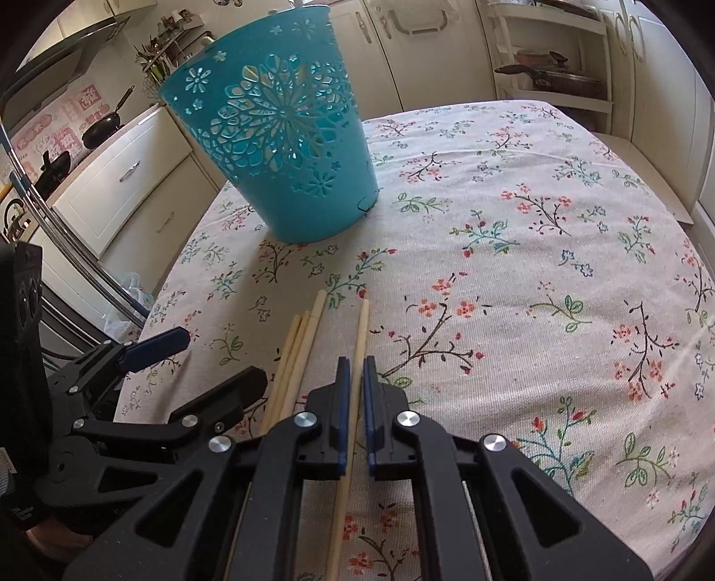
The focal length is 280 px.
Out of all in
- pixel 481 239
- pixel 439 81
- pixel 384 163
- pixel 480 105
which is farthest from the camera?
pixel 439 81

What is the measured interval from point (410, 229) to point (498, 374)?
11.1cm

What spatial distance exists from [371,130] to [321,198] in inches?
7.92

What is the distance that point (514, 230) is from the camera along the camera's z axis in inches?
5.87

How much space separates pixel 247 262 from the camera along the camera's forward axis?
0.728ft

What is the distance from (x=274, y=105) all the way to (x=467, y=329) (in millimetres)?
154

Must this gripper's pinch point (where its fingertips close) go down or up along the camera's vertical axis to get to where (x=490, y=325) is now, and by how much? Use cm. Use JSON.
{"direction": "up", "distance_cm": 2.4}

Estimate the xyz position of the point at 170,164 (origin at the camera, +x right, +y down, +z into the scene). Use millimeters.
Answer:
(-947, -684, 1023)

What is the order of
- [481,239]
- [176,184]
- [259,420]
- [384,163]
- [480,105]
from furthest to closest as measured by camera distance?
[176,184]
[480,105]
[384,163]
[481,239]
[259,420]

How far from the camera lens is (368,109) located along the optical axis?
2.944 feet

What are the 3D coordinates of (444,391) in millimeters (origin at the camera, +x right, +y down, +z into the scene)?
(38, 40, 112)

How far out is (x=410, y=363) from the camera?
0.126 m

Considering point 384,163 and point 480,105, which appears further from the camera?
point 480,105

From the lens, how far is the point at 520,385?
0.099 meters

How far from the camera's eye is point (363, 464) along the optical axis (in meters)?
0.104

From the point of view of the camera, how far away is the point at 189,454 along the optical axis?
72 mm

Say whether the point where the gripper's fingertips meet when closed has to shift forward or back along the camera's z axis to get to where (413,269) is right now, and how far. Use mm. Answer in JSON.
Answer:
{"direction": "forward", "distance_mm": 30}

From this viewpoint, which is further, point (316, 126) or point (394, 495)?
point (316, 126)

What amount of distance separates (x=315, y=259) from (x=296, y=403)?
10.2 centimetres

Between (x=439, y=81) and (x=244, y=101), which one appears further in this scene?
(x=439, y=81)

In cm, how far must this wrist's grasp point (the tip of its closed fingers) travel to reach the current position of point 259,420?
6.1

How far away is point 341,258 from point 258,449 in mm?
136

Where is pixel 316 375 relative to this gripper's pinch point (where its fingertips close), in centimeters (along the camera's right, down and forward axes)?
(-2.3, 0.3, 0.9)

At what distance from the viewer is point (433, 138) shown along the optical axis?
0.250 m

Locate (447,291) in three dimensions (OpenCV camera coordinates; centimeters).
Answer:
(4.8, -0.4, 14.3)

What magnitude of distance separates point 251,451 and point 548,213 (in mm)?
208

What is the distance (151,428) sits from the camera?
7.3 centimetres
